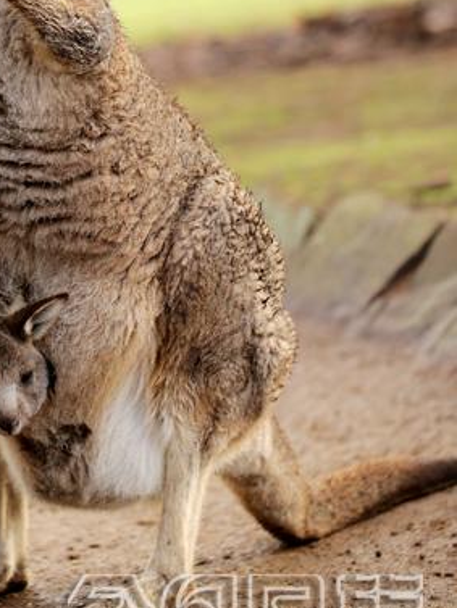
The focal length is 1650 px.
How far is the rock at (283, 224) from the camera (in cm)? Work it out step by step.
Opposite edges: (257, 192), (290, 255)
Real size ≈ 27.8 cm
Apparent size = √((290 - 257)² + (255 - 192)²) = 71 px
Distance from the camera = focal length · real size / apparent size = 1650 · 27.8 / 71 = 646.1 cm
